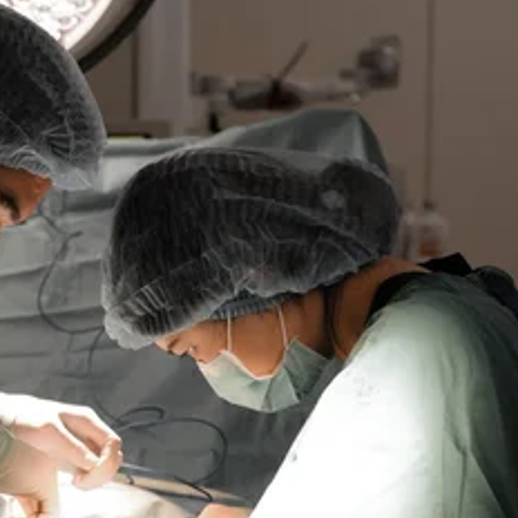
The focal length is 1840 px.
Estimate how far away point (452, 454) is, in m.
1.500
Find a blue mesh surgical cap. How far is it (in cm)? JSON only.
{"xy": [246, 224], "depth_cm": 165.1}
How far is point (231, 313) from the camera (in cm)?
172.5
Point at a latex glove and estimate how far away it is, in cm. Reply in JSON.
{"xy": [59, 434], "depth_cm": 189.0}
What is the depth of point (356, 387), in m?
1.514
